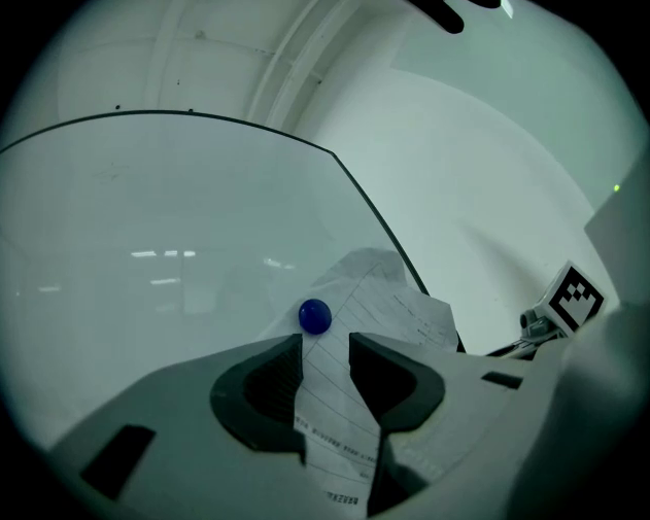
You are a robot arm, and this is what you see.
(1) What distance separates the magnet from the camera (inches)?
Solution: 4.7 inches
